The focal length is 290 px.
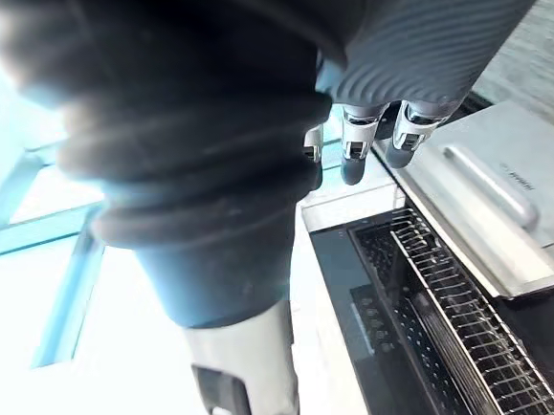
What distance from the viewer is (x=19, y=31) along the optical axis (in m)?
0.044

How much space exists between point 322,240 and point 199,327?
0.631 metres

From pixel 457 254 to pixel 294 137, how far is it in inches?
26.17

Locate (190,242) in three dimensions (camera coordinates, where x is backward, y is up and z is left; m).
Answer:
(-0.061, -0.007, 0.018)

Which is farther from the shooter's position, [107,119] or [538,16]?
[538,16]

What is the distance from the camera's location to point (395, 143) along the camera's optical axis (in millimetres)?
166

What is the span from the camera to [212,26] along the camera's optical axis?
0.050 m

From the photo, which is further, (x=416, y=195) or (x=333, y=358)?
(x=416, y=195)

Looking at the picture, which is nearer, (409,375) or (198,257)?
(198,257)

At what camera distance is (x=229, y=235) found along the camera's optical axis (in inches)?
2.42

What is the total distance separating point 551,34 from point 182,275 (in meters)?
0.939

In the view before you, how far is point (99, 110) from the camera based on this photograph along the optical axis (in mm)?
52

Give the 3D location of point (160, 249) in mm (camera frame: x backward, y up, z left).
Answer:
(-62, -9, 25)

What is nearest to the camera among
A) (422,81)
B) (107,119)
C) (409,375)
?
(107,119)

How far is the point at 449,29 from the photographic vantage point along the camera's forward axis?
7.1 centimetres

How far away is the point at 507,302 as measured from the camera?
532 mm

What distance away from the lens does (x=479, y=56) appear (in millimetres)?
82

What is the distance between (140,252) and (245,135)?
0.036m

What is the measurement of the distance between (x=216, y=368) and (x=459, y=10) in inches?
3.91

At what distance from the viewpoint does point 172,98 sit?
0.164 feet

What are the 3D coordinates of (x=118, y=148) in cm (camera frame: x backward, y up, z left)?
(-5.4, 1.1, 3.0)

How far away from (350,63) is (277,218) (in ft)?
0.147

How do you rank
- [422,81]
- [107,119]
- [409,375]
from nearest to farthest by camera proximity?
[107,119]
[422,81]
[409,375]
